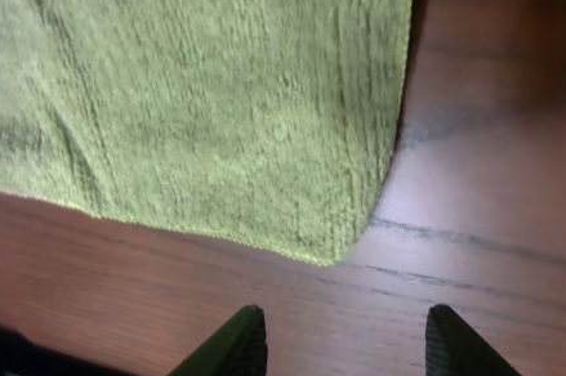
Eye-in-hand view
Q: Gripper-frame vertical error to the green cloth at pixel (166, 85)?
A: It's 3.9cm up.
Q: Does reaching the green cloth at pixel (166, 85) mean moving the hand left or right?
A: For the green cloth at pixel (166, 85), it's left.
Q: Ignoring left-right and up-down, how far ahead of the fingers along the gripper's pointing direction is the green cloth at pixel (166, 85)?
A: The green cloth at pixel (166, 85) is 9.0cm ahead.
